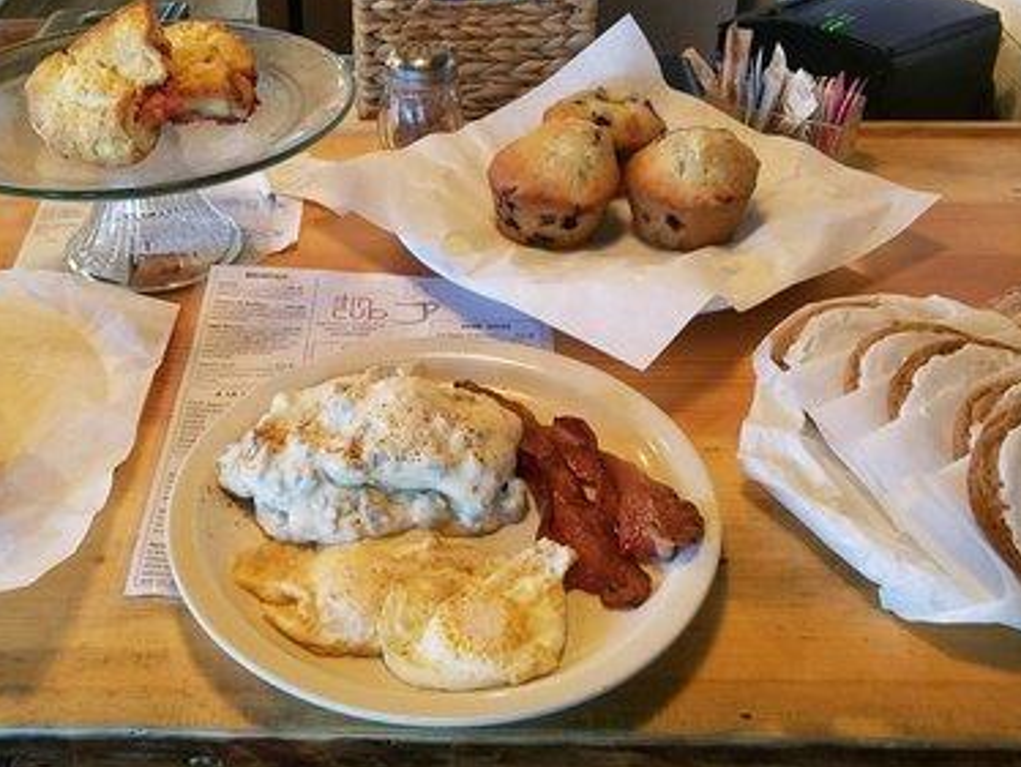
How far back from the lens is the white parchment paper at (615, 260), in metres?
0.993 metres.

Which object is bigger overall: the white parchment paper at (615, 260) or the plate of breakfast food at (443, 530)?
The white parchment paper.

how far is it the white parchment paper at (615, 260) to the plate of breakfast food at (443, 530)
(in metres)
0.249 metres.

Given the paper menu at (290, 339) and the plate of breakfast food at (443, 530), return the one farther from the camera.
The paper menu.

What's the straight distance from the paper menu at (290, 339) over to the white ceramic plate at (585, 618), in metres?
0.279 metres.

